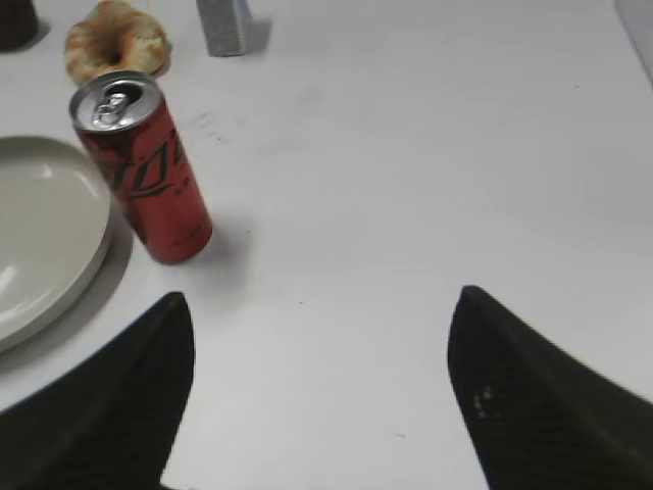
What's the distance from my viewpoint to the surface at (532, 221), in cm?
39.1

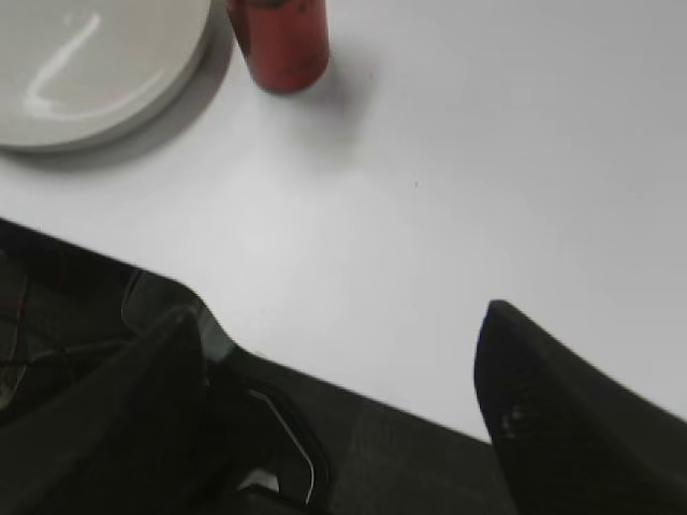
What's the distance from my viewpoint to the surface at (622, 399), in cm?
8.1

